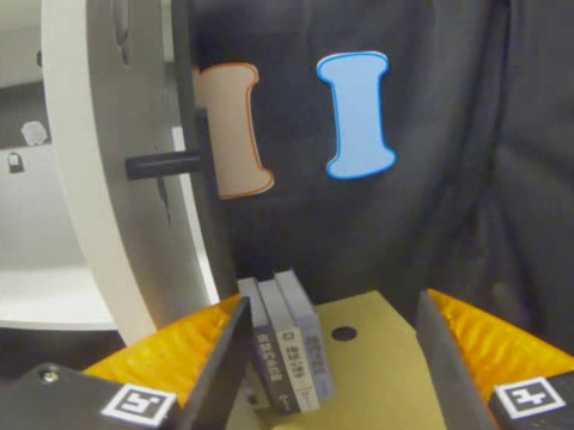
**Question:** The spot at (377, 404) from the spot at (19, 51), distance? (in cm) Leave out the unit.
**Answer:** 108.1

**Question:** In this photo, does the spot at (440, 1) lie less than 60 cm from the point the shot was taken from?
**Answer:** No.

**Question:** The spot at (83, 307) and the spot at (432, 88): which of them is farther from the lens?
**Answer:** spot at (432, 88)

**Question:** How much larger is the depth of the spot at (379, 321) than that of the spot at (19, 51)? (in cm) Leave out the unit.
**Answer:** 56.9

